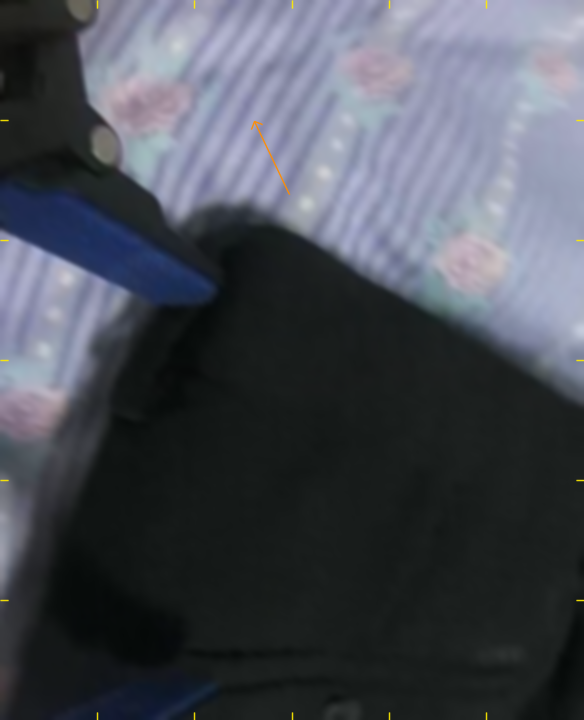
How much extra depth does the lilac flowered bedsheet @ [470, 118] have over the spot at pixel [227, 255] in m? 0.023 meters
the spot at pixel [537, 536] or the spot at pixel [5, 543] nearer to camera the spot at pixel [5, 543]
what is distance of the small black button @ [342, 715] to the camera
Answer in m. 0.141 meters
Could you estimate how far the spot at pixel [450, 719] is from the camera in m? 0.152 meters
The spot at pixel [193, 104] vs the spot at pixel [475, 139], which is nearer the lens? the spot at pixel [193, 104]
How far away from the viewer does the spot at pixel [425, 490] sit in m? 0.140 meters
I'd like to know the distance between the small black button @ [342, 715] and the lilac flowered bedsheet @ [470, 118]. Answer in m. 0.186 meters
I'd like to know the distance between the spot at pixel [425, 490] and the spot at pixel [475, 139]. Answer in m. 0.105 meters
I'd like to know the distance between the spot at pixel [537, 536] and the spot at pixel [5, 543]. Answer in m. 0.158 meters
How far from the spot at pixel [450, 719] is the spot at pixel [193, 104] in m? 0.203 meters
